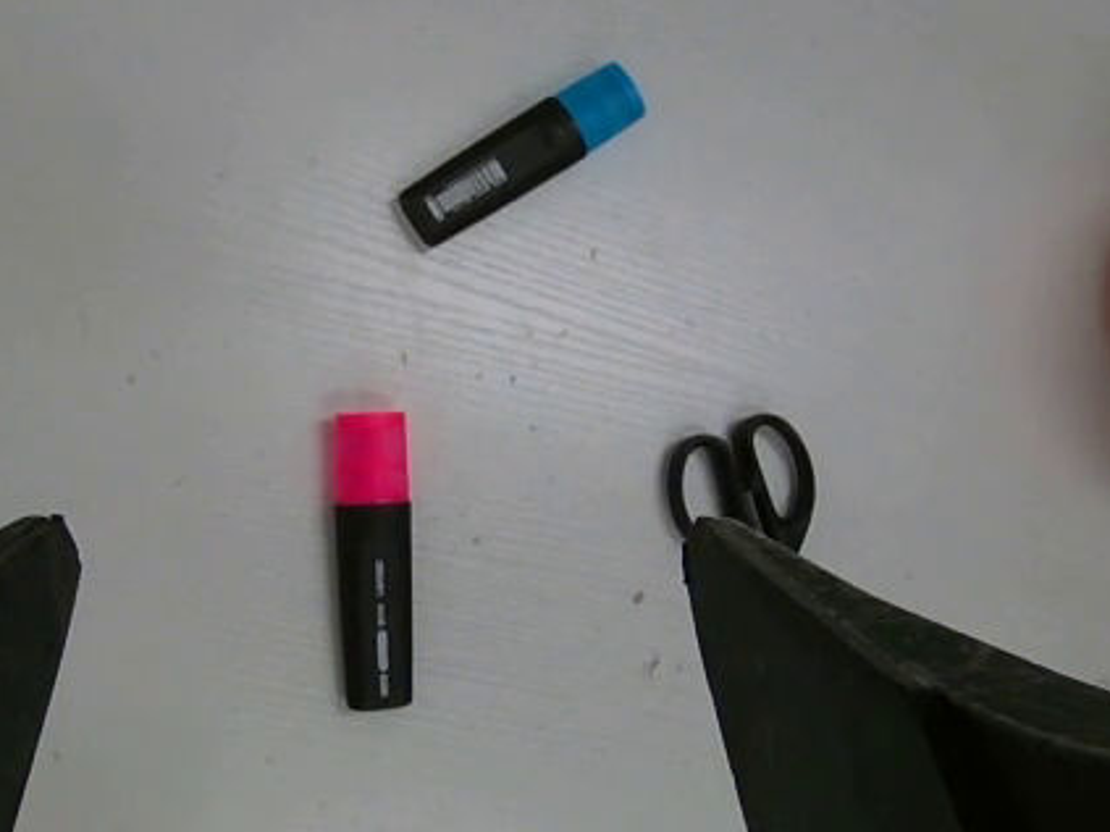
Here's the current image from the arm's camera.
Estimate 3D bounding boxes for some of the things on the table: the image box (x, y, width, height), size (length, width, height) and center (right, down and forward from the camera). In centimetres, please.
1. pink highlighter: [333, 412, 79, 299]; [10.2, 2.5, 1.6]; [-6.5, 5.1, 35.6] cm

